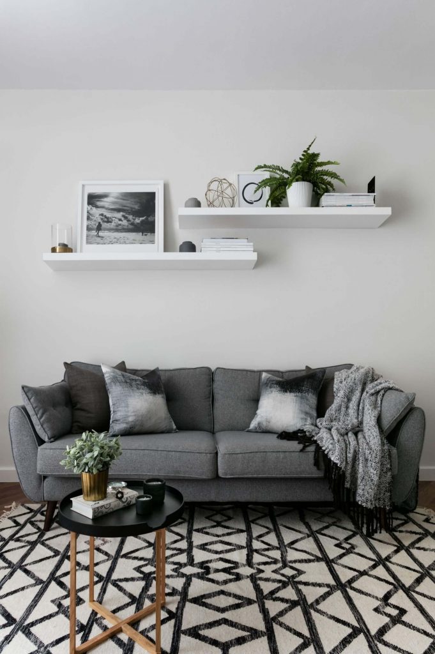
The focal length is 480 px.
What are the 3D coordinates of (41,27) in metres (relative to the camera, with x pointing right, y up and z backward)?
(-1.05, 1.80, -2.88)

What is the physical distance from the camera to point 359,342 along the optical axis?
144 inches

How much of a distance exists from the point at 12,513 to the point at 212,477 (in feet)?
4.15

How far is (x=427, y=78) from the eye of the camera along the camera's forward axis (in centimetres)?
352

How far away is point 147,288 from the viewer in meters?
3.65

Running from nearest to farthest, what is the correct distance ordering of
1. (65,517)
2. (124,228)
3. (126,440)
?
(65,517), (126,440), (124,228)

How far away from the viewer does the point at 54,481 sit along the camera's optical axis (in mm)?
2684

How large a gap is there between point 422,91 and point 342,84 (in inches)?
25.2

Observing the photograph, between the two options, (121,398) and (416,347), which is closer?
(121,398)

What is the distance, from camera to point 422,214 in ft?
12.0

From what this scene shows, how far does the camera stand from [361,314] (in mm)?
3666

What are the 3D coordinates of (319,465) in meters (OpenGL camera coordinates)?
(0.56, -0.76, -2.64)

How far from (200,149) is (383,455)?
254 centimetres

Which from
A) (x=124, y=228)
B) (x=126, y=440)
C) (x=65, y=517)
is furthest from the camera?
(x=124, y=228)

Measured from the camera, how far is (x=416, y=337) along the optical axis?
3668 mm

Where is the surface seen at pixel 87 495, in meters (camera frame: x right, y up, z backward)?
(-0.48, -0.62, -1.76)

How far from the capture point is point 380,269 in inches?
144

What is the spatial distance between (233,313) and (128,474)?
1.49 metres

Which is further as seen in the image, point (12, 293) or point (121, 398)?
point (12, 293)

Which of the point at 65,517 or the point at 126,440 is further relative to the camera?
the point at 126,440

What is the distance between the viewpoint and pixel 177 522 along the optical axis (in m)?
2.78

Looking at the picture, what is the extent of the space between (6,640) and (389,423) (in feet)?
6.77

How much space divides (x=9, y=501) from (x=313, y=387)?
2.12 metres
